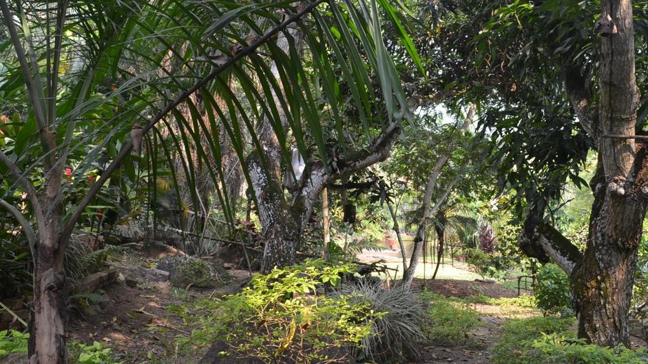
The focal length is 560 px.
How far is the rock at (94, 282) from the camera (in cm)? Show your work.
Opposite edges: (71, 292), (117, 272)
True span ≈ 35.4 cm
Span in the image = √((117 − 71)² + (292 − 272)²) = 50 px
Distance from the camera = focal length × true span ÷ span in the image = 560 × 35.4 ÷ 50 = 396.5 cm
